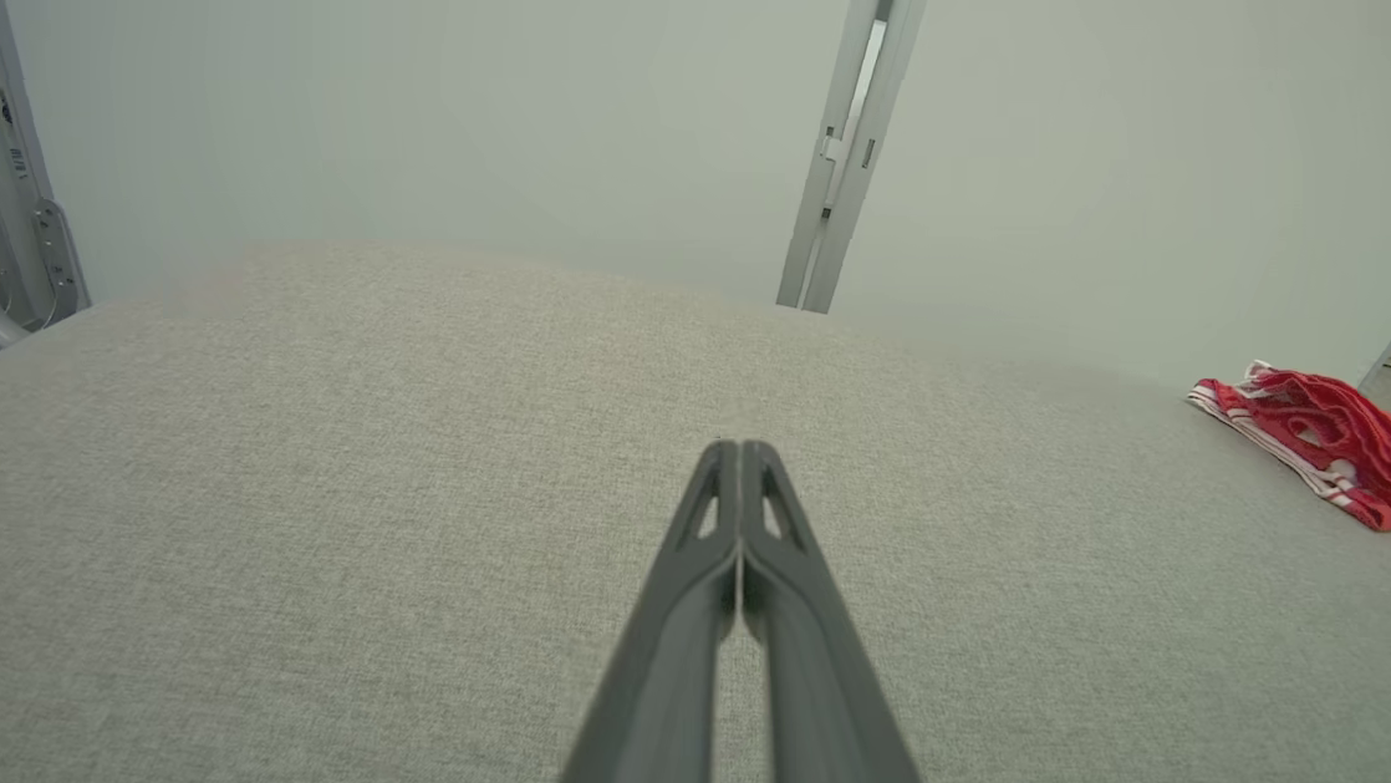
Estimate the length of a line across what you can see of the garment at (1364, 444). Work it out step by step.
True size ≈ 7.4 cm
Opposite edges: (1331, 500), (1384, 412)
Size in pixels = sqrt((1384 - 1331)^2 + (500 - 412)^2) = 103 px
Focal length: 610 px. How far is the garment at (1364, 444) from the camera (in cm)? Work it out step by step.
Depth = focal length * true size / size in pixels = 610 * 7.4 / 103 = 43.8 cm
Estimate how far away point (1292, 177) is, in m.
0.801
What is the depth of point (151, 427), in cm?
25.4
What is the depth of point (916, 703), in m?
0.225
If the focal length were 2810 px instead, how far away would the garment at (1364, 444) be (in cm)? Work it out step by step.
Depth = focal length * true size / size in pixels = 2810 * 7.4 / 103 = 201.9 cm
